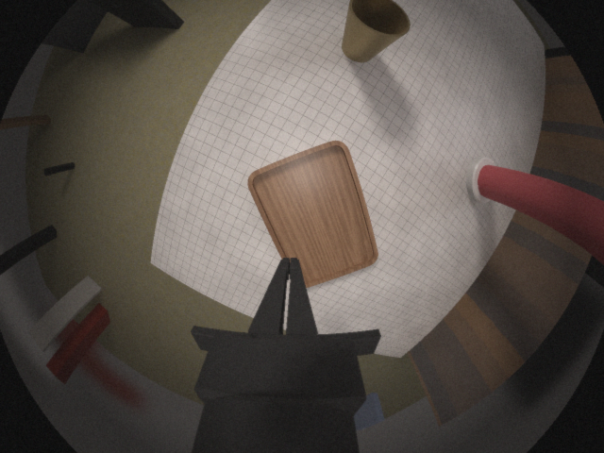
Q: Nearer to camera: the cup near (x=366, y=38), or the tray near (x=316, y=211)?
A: The cup
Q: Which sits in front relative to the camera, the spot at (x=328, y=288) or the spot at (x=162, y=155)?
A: The spot at (x=328, y=288)
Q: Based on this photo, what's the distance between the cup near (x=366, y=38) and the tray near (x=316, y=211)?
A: Approx. 24.1 centimetres
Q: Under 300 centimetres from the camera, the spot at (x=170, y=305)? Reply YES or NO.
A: YES
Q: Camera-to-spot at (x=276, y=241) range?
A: Approx. 29.1 centimetres
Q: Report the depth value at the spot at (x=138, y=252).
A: Approx. 122.5 centimetres
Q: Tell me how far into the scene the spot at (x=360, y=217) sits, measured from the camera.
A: Approx. 28.9 centimetres
